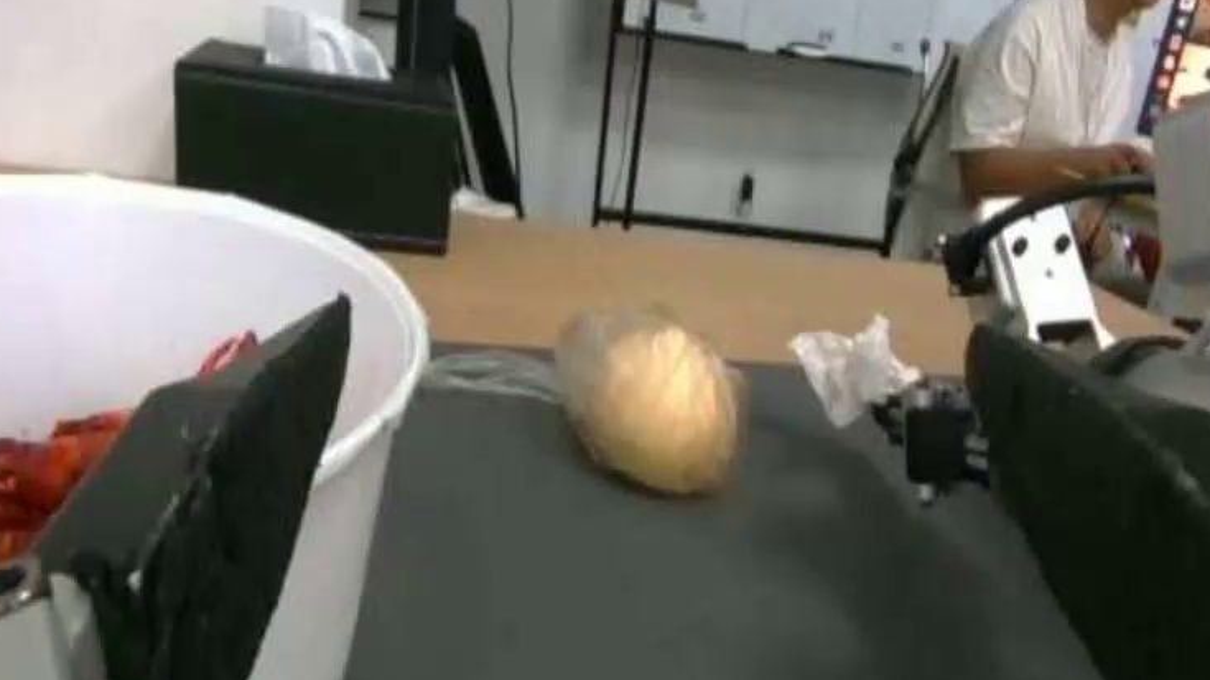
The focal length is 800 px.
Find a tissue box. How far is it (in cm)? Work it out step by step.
Position in the image: (349, 153)
Edge pixels: (176, 120), (454, 174)
Span in pixels = √((454 - 176)² + (174 - 120)²) = 283 px
True span ≈ 20.1 cm
Distance = focal length × true span / span in pixels = 800 × 20.1 / 283 = 56.8 cm
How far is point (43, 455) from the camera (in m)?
0.299
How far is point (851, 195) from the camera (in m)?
3.391
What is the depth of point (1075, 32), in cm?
198.2
